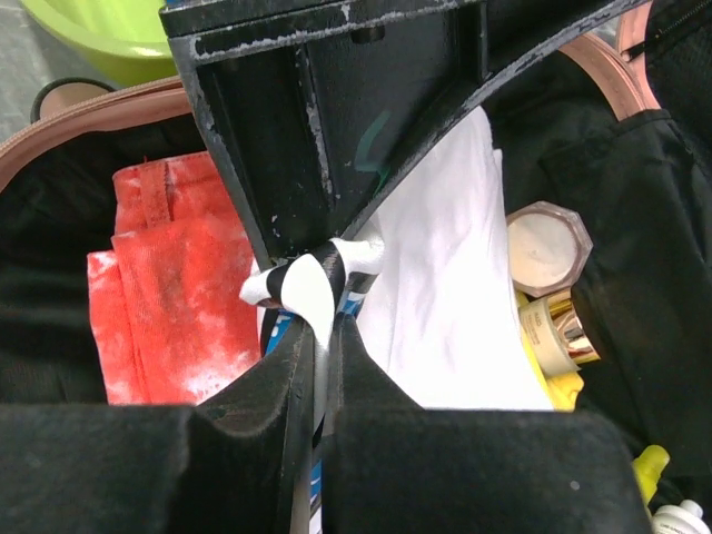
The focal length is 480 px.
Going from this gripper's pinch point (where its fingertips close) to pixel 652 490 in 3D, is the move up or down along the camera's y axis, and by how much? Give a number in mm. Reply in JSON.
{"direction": "down", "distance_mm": 134}

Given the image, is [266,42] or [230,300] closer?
[266,42]

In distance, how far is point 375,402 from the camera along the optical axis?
81 millimetres

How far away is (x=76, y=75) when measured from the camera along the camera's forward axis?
0.313 metres

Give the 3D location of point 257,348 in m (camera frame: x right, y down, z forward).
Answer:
(-0.051, 0.042, 0.250)

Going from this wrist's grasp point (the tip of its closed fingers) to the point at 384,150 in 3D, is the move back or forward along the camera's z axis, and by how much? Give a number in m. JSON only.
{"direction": "back", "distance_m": 0.022}

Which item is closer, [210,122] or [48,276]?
[210,122]

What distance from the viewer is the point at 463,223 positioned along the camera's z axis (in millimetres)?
261

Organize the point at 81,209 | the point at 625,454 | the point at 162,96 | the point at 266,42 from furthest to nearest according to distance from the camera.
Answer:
the point at 81,209, the point at 162,96, the point at 266,42, the point at 625,454

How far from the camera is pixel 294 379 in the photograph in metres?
0.091

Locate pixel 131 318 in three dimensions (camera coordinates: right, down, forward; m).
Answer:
(-0.103, 0.024, 0.219)

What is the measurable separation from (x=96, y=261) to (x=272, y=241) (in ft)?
0.400

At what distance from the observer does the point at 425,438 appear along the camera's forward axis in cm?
3.2

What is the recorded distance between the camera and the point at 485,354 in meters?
0.275

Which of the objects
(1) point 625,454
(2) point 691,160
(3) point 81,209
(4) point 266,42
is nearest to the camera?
(1) point 625,454

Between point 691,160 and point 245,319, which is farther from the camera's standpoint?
point 691,160

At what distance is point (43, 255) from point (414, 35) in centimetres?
21.9

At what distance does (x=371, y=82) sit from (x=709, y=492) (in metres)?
0.394

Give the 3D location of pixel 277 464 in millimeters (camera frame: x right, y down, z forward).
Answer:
(-8, 21, 51)

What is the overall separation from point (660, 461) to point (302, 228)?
0.341 metres

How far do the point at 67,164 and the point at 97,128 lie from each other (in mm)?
25

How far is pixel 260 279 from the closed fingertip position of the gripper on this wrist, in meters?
0.025

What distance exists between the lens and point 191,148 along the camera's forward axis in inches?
9.92

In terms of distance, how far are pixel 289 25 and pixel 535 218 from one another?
29.7 centimetres

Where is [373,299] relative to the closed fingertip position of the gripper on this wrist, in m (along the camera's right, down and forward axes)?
(0.018, -0.001, 0.097)

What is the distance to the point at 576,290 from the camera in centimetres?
35.4

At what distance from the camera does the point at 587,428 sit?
33 mm
